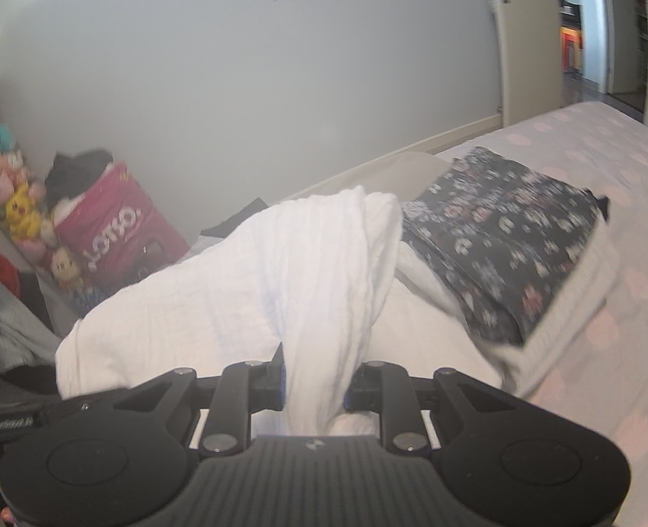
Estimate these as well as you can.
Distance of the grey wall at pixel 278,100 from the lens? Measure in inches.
50.8 in, roughly.
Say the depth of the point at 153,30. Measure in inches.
The point at 153,30 sits about 35.3 in away.
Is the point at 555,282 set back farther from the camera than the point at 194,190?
No
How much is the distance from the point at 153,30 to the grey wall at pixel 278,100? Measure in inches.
My estimate is 25.1 in.
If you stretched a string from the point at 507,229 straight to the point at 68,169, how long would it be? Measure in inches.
roughly 52.6 in
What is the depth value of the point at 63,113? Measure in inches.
Estimated at 36.3 in.
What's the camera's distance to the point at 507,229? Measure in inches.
The depth is 13.6 in.
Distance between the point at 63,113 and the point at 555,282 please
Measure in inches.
The distance is about 63.5 in.
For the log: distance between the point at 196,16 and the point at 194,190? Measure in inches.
Roughly 31.4 in in a straight line.
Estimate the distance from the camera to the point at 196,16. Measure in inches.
Approximately 36.6 in.
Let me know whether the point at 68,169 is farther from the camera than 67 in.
No
